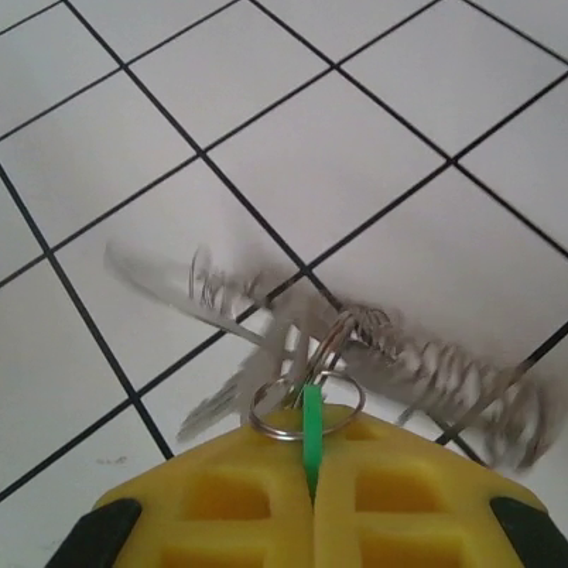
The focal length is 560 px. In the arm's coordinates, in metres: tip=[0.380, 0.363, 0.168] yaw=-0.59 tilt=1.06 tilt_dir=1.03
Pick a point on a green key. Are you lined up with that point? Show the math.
Green key: pixel (310, 416)
Where the gripper would land if lowered vertically: (343, 536)
Error right in the picture ≈ 0.001 m
Error up in the picture ≈ 0.000 m
Picture right, in the arm's axes = (cos(yaw), sin(yaw)) = (cos(-0.59), sin(-0.59)) = (0.831, -0.556)
Picture up, in the arm's axes = (-sin(yaw), cos(yaw)) = (0.556, 0.831)
Move = error right × picture right + error up × picture up = 0.001 × (0.831, -0.556) + 0.000 × (0.556, 0.831) = (0.001, -0.001) m
Goal = tip + move = (0.380, 0.363) + (0.001, -0.001) = (0.381, 0.362) m
Length of the move = √(0.001² + (-0.001)²) = 0.001 m
Lined up (within 0.02 m)? 0.001 < 0.02, so yes
